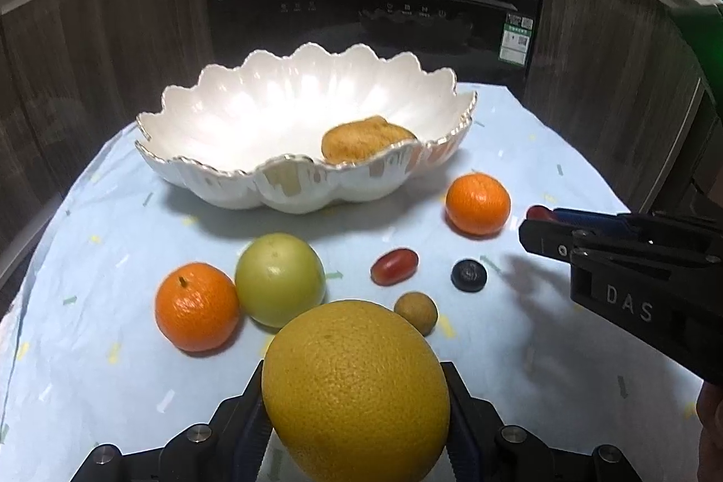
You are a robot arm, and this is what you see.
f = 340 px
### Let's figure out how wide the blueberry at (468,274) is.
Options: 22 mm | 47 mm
22 mm

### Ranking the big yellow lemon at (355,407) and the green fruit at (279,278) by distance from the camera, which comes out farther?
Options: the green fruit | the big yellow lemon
the green fruit

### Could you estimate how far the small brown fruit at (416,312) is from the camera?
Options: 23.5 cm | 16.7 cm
16.7 cm

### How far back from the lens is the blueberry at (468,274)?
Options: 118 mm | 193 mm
193 mm

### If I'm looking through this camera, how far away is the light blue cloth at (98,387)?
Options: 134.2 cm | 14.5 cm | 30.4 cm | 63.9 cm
14.5 cm

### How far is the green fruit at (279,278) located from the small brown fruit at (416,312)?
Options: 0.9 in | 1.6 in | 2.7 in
2.7 in

